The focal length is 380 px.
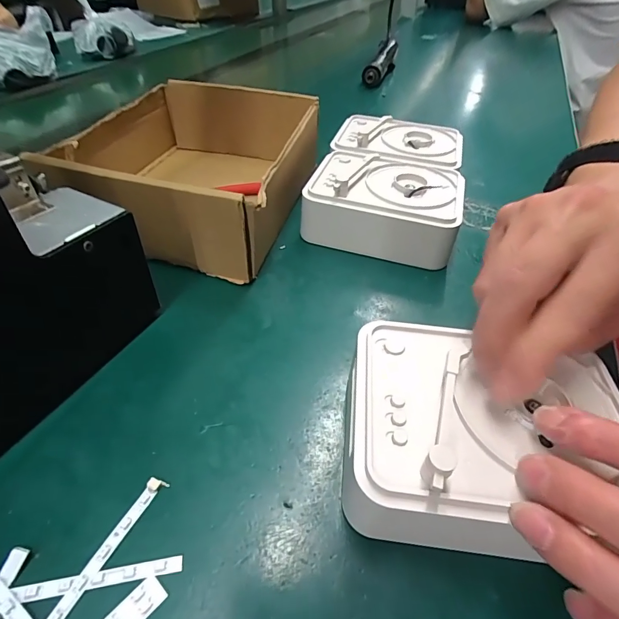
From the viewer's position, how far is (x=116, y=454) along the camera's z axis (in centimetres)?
19.5

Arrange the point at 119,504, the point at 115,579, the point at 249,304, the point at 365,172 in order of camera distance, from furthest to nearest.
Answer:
the point at 365,172 > the point at 249,304 > the point at 119,504 > the point at 115,579

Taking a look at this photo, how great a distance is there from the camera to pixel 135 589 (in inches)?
6.07

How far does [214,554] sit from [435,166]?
1.101 ft

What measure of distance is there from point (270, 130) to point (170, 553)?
388 mm

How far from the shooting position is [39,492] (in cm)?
18.0

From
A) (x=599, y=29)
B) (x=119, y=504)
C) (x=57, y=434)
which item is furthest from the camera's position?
(x=599, y=29)

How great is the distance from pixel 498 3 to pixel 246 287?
49.07 inches

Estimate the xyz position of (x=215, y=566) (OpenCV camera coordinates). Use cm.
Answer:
(-4.0, 11.0, 16.4)

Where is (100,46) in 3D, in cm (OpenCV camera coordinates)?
(-42.3, -53.1, 77.6)

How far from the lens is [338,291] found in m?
0.292

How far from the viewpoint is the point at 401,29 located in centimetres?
111.3

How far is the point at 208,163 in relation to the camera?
43.2 cm

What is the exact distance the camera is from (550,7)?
0.991 m

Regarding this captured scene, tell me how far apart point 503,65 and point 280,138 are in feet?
3.554

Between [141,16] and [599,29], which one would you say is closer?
[599,29]

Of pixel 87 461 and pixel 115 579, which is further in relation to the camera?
pixel 87 461

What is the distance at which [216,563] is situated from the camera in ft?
0.540

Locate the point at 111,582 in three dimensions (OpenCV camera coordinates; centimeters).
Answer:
(-8.0, 11.1, 15.5)

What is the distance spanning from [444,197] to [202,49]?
3.085 feet

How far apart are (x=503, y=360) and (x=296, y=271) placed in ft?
0.577

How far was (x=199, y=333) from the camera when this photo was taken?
253 millimetres

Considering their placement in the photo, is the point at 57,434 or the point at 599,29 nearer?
the point at 57,434
